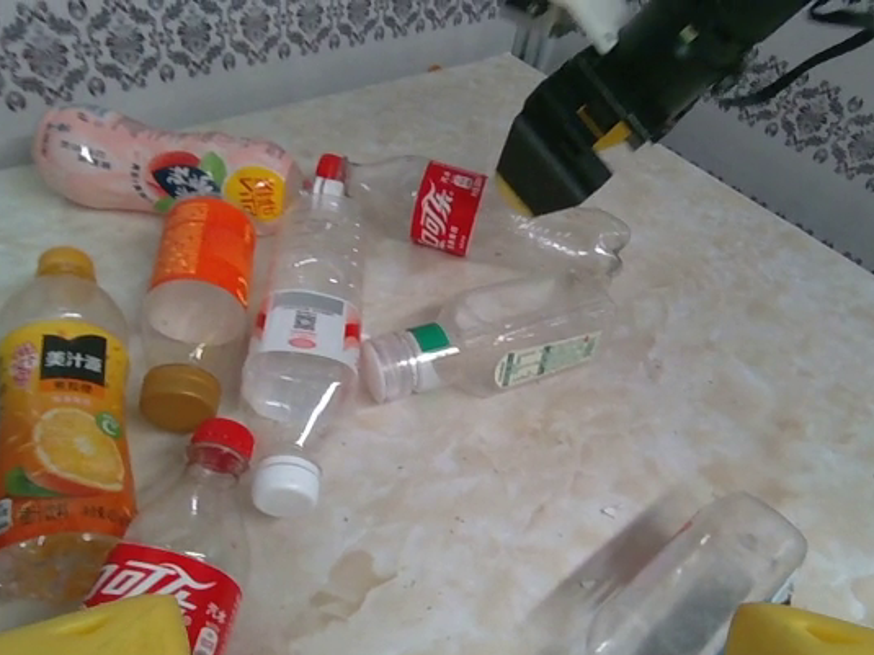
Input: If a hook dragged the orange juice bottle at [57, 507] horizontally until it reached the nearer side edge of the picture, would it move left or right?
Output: Left
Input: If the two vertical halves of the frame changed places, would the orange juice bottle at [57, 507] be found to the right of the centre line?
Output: Yes
